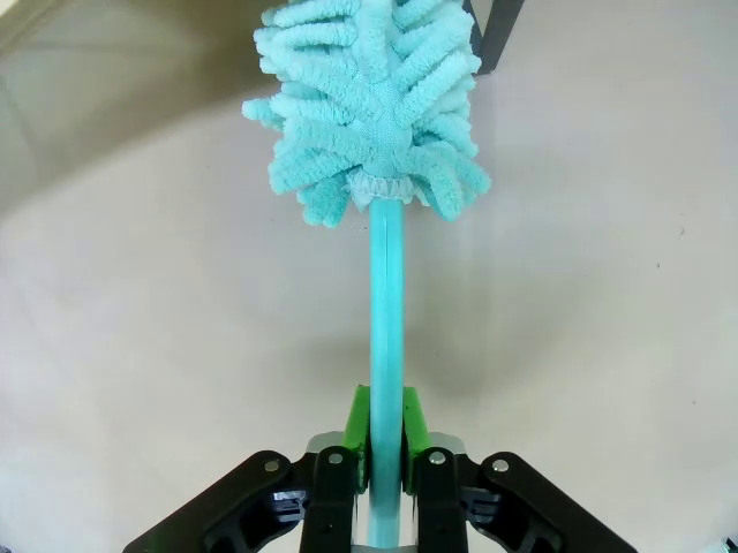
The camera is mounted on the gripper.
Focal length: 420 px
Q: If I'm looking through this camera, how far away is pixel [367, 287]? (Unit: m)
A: Looks like 0.217 metres.
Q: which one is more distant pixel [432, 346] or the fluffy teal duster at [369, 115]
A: Pixel [432, 346] is farther.
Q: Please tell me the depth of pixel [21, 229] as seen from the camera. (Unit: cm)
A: About 28.7 centimetres from the camera.
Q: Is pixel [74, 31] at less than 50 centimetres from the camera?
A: Yes
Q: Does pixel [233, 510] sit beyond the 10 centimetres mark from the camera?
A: No
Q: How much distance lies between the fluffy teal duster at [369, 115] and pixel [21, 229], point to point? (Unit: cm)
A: The distance is about 35.5 centimetres.
